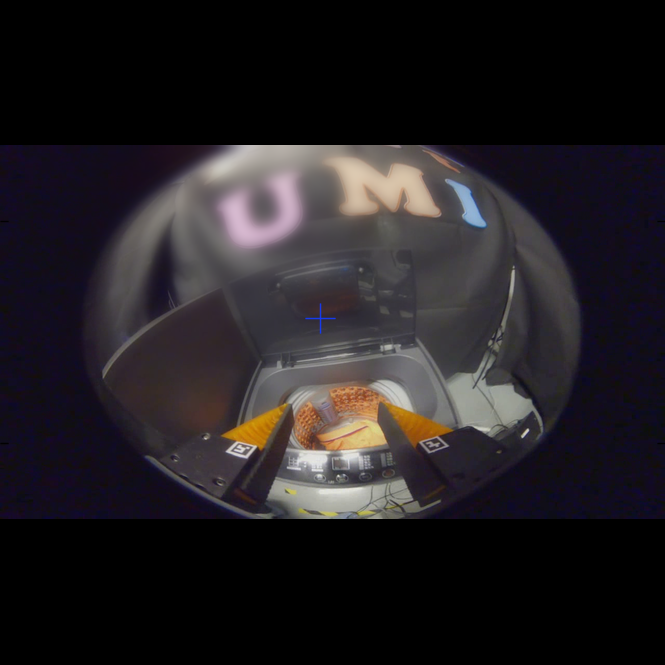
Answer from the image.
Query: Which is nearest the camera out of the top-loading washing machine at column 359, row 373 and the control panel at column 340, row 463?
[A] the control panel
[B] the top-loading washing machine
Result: A
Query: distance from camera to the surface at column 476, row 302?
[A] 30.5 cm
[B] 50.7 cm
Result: B
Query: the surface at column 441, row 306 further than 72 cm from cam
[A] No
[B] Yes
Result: A
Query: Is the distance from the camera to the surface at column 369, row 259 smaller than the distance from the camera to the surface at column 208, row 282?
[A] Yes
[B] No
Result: A
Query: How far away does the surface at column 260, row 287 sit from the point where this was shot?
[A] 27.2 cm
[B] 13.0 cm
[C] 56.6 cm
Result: A
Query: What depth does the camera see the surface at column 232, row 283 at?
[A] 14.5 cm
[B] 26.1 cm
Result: B
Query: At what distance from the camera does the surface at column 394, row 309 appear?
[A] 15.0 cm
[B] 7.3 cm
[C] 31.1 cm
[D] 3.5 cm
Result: C
